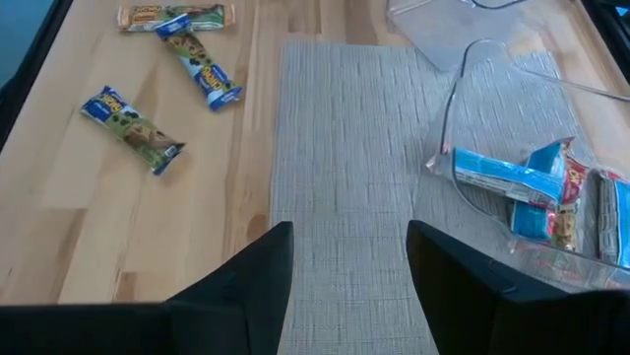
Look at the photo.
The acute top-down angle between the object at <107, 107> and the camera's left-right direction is 37°.
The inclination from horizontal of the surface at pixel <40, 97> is 0°.
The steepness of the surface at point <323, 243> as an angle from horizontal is 0°.
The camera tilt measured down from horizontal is 64°.
